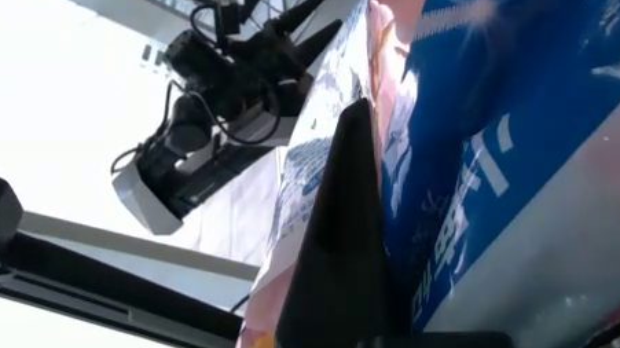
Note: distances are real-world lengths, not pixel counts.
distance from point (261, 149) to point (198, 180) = 12.6 centimetres.
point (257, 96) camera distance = 62.7 centimetres.
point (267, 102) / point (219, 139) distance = 10.6 centimetres.
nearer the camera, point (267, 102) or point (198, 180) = Point (267, 102).
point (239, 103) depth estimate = 63.2 centimetres.
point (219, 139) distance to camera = 68.2 centimetres.
